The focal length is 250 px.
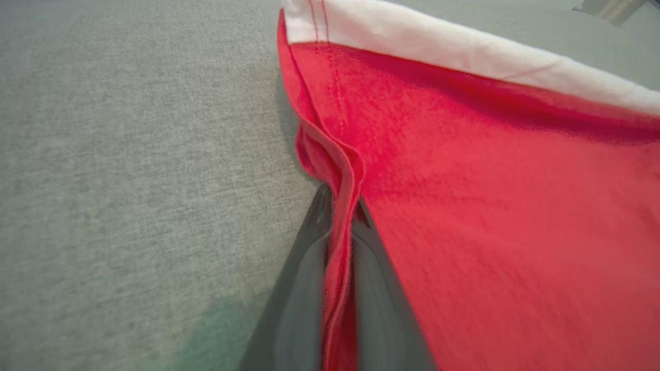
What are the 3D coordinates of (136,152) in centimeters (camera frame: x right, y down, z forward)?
(-7.2, -1.0, 9.2)

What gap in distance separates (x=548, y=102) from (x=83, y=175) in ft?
0.645

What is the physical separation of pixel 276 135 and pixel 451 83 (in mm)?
89

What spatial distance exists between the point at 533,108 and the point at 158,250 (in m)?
0.172

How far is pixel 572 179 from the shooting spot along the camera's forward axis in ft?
0.392

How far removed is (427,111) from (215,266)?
0.113 metres

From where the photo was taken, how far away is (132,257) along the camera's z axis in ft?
0.246

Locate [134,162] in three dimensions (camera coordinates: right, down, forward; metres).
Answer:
(-0.072, -0.006, 0.090)

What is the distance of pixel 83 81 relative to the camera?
104 millimetres

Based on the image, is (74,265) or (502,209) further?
(502,209)

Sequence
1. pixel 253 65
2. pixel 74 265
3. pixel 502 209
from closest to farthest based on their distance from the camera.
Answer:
pixel 74 265 → pixel 502 209 → pixel 253 65

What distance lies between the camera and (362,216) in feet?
0.271

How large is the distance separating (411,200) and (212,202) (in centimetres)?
7.4

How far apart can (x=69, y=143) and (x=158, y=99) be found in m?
0.035

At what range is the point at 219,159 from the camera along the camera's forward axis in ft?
0.319

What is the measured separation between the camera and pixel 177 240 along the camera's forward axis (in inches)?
3.15

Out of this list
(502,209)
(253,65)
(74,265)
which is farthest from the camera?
(253,65)

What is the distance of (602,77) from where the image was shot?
11.2cm

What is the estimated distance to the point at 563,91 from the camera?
0.376ft

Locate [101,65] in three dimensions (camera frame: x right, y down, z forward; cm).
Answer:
(-10.5, -5.1, 11.0)

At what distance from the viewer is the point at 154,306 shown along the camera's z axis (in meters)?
0.070

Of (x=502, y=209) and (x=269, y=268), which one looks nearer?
(x=269, y=268)

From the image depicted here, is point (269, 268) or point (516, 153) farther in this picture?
point (516, 153)
